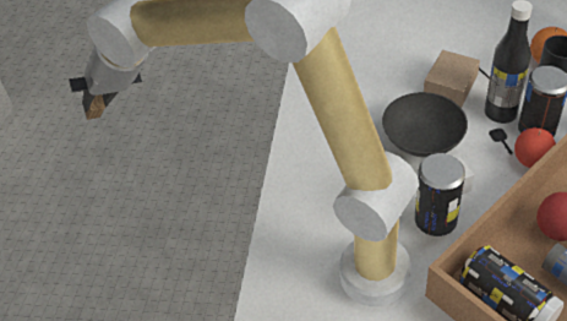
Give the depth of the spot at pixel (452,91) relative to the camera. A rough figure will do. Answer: approximately 4 ft
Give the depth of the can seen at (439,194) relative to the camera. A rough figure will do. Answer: approximately 3 ft
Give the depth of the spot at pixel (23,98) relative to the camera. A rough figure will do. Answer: approximately 9 ft
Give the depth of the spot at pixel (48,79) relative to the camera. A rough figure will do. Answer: approximately 9 ft
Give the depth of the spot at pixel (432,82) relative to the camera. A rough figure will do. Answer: approximately 4 ft
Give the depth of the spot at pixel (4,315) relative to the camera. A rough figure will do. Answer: approximately 7 ft
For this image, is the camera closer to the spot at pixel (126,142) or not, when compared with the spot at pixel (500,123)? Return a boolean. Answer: false
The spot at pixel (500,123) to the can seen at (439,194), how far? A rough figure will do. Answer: approximately 1 ft
